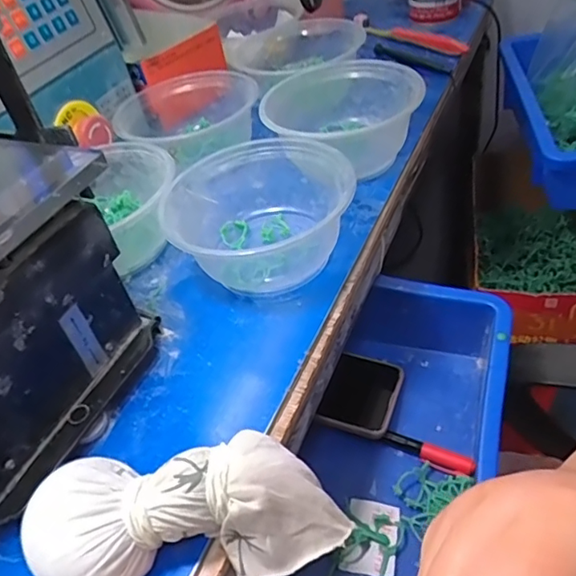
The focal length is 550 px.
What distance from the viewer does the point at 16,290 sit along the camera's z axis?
0.881ft

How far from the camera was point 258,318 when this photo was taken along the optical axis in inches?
14.53

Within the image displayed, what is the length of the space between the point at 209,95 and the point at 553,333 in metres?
0.47

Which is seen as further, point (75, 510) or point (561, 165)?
point (561, 165)

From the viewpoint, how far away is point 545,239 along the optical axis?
0.72 m

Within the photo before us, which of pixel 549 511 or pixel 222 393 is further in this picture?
pixel 222 393

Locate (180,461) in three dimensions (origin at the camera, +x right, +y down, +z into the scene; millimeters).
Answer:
(-50, 81, 255)

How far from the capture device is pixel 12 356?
276mm

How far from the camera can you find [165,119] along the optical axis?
1.918ft

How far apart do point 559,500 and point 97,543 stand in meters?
0.19

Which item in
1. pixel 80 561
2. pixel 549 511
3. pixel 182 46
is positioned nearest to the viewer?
pixel 549 511

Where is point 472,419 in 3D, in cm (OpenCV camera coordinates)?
(15.1, 10.8, 44.7)

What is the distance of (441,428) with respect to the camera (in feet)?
1.46

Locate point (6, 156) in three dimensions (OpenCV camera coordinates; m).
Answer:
(-0.138, -0.065, 0.268)

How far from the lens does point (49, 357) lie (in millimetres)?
299

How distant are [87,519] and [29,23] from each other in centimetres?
38.2

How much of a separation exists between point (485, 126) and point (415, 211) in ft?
0.76

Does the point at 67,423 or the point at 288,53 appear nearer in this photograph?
the point at 67,423

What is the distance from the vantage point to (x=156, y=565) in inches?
10.27

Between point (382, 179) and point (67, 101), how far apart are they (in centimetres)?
27.7

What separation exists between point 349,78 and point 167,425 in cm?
34.6

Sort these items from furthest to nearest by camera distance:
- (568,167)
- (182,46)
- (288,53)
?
(288,53) > (182,46) > (568,167)

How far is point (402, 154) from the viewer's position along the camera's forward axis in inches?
19.18
